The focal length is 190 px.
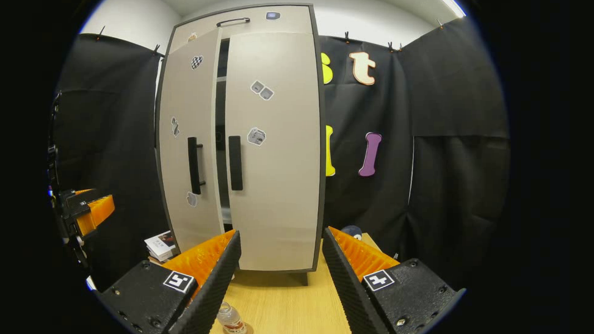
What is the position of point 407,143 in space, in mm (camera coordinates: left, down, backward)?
(-742, -174, -1045)

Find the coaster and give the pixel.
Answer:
[243, 332]

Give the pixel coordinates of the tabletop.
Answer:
[289, 313]

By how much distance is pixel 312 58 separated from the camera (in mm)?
424

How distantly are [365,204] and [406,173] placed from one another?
380 mm

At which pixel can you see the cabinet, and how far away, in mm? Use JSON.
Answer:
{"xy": [243, 142], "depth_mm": 430}

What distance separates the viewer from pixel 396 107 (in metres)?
1.00

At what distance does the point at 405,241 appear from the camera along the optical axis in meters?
1.13

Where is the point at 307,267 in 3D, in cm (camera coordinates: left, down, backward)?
(-4.7, 37.7, -52.8)

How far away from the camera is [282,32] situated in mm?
394

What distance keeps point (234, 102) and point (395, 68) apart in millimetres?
1175

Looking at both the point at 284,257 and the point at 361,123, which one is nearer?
the point at 284,257

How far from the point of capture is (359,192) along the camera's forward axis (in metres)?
1.10

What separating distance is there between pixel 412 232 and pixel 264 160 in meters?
1.27

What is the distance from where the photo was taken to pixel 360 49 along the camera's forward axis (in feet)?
3.00

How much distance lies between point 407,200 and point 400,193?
0.10 m

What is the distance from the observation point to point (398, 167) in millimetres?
1080

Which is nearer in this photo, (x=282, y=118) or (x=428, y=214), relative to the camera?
(x=282, y=118)

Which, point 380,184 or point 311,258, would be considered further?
point 380,184

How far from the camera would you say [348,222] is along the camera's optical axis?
114.4 cm
